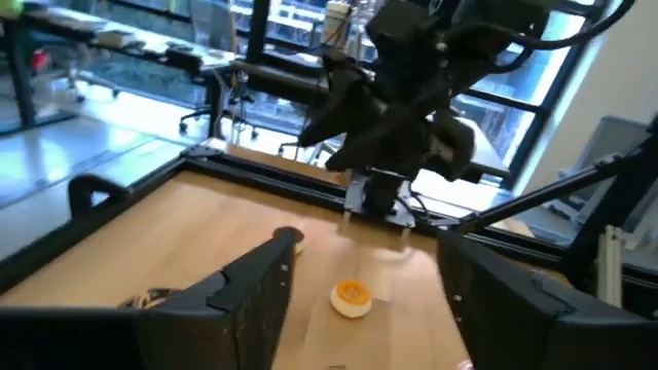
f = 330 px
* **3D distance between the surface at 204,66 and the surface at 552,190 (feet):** 5
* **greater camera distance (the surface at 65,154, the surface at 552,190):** surface at 65,154
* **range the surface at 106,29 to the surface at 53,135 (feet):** 4
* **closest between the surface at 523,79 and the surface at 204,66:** surface at 204,66
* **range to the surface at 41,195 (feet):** 6
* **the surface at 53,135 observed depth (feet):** 8
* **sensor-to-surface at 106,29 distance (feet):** 6
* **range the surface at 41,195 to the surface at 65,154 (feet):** 2
